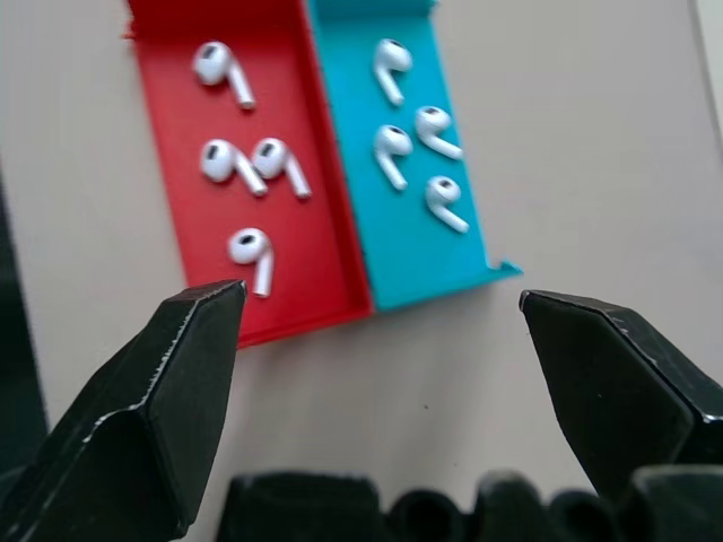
[request] Of the two, the spot at <107, 260> and the spot at <380, 207>, which is closest to the camera?
[reply] Pretty sure it's the spot at <107, 260>.
[request] Could you tell me how far apart the spot at <394, 129> and the spot at <67, 265> really are? Roughly is fine.
[reply] 156 millimetres
[request] Need depth of the spot at <495, 259> from the camera. Roughly is fine.
[reply] The camera is 230 millimetres from the spot at <495, 259>.
